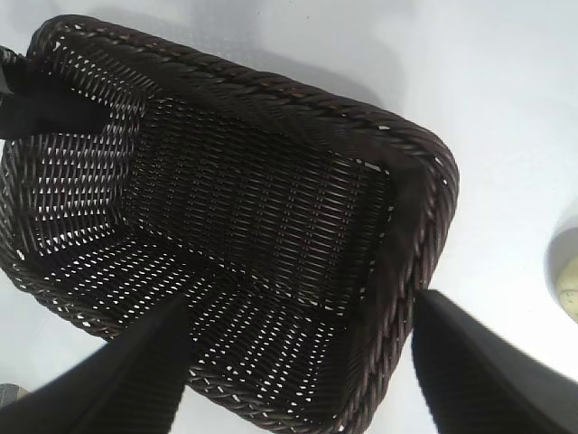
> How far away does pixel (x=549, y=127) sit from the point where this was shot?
In camera coordinates, pixel (x=549, y=127) has a depth of 12.3 inches.
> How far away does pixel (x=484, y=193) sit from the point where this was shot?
In camera coordinates, pixel (x=484, y=193) has a depth of 12.7 inches.
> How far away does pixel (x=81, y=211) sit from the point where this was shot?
In camera coordinates, pixel (x=81, y=211) has a depth of 14.8 inches.
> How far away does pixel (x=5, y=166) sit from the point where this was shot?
In camera coordinates, pixel (x=5, y=166) has a depth of 12.9 inches.
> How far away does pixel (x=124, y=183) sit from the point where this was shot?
In camera coordinates, pixel (x=124, y=183) has a depth of 15.6 inches.
